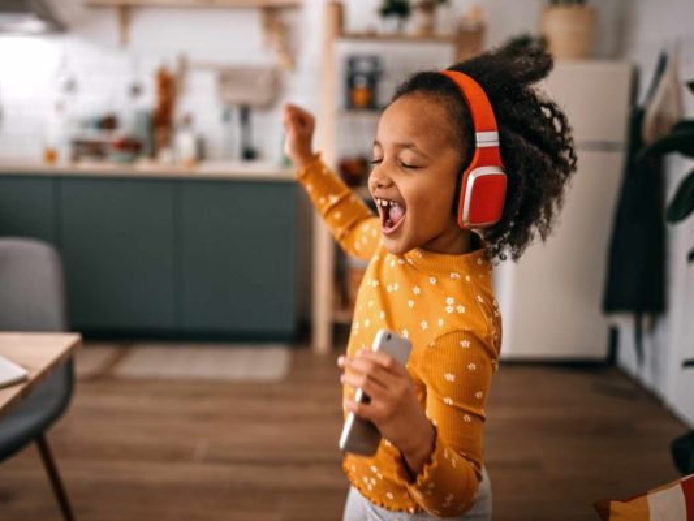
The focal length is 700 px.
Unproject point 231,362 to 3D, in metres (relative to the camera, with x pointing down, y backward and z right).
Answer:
(0.50, -3.41, -0.57)

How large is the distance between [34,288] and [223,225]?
1791mm

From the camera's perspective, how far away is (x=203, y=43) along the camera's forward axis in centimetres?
403

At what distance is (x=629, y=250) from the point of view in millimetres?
3121

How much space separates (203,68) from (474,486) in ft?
12.1

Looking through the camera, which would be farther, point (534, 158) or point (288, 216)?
point (288, 216)

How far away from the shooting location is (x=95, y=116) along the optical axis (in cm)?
395

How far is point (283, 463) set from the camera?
7.90ft

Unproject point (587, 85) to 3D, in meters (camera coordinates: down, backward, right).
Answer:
(-0.81, -3.26, 1.12)

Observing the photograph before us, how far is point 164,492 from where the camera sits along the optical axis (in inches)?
85.9

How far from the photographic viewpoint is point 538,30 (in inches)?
155

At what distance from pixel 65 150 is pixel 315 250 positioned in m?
1.63

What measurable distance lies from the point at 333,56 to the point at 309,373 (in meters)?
1.56

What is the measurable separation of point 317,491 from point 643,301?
5.74ft

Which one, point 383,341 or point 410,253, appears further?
point 410,253

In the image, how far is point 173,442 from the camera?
254 cm

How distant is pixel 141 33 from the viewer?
402cm

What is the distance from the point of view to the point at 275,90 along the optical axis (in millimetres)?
4053

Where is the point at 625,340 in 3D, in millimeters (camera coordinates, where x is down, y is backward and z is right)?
(399, -3501, 1388)

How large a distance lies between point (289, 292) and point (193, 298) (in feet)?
1.67

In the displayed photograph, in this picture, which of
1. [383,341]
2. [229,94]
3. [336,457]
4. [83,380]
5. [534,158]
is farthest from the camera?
[229,94]

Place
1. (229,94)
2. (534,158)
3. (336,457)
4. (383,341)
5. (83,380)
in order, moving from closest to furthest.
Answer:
(383,341) < (534,158) < (336,457) < (83,380) < (229,94)

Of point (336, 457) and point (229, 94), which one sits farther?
point (229, 94)
